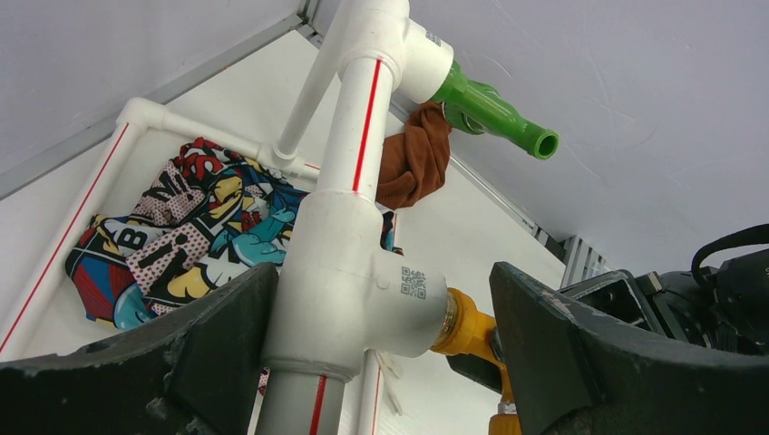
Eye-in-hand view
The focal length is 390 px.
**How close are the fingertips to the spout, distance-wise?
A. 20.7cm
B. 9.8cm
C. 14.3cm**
C. 14.3cm

